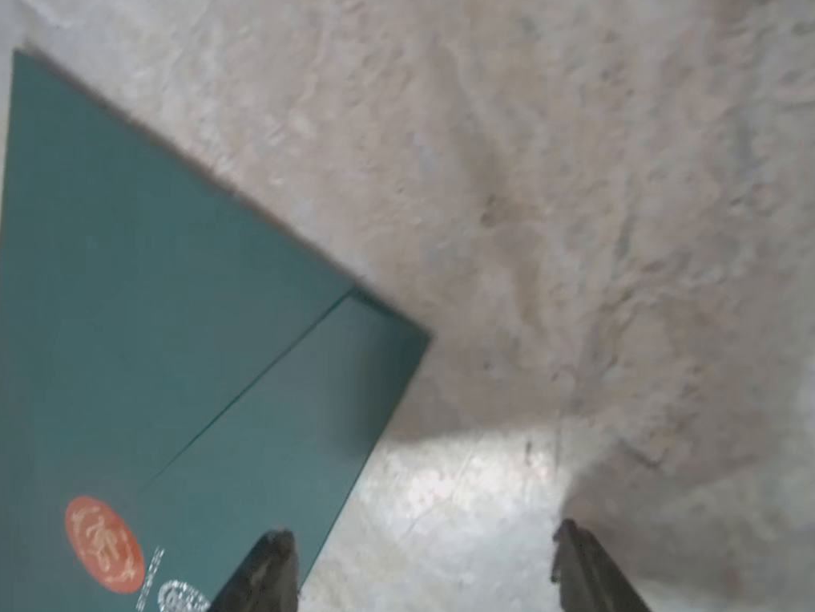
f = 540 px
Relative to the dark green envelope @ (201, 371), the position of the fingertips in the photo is lower.
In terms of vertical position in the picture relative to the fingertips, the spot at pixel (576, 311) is further up.
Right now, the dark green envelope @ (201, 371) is 6.5 centimetres from the gripper tips.
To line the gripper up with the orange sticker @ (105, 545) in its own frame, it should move 9.6 centimetres left and 6.0 centimetres down.
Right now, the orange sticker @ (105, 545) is 12.1 centimetres from the gripper tips.
